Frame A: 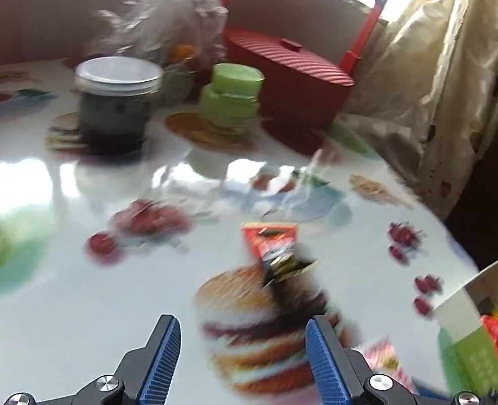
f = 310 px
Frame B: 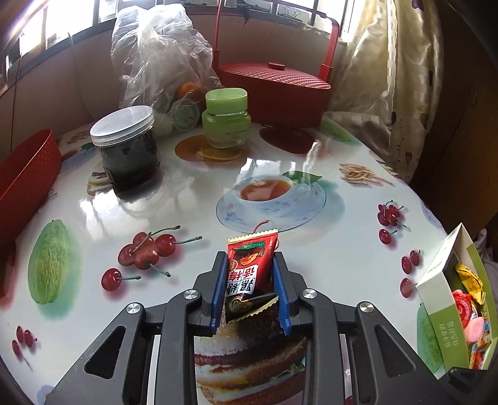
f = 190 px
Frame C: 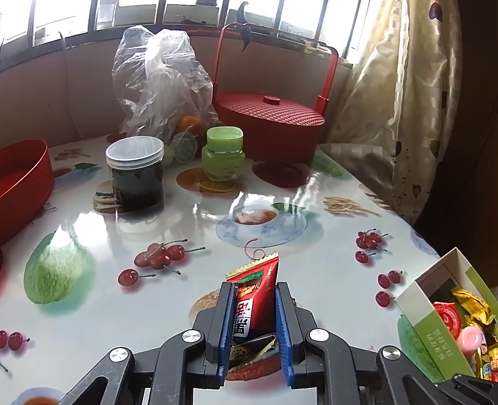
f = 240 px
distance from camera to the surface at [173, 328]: 15.5 centimeters.
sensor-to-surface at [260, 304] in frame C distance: 10.5 centimeters.
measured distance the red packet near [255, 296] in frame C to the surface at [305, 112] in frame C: 40.5 centimeters.
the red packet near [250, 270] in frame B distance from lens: 10.4 centimeters.
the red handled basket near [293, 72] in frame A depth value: 34.7 centimeters.
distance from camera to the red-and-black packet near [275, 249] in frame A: 19.7 centimeters.
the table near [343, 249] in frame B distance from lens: 14.4 centimeters.
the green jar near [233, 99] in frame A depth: 29.0 centimeters.
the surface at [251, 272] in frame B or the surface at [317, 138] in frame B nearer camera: The surface at [251, 272] in frame B.
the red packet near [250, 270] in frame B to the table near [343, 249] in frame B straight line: 8.9 centimeters.
